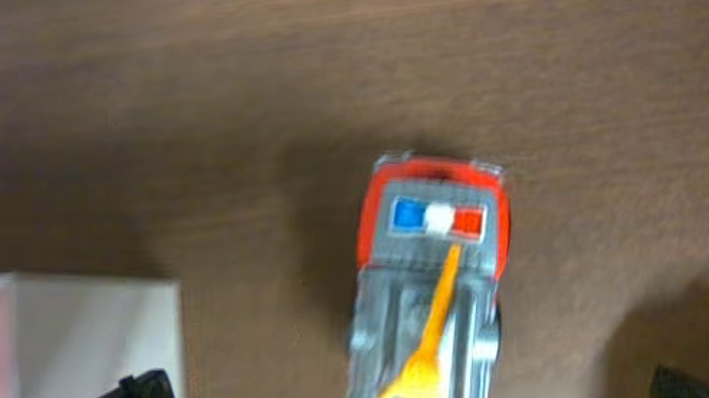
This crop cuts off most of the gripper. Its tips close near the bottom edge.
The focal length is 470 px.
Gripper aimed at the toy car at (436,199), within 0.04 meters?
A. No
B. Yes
B
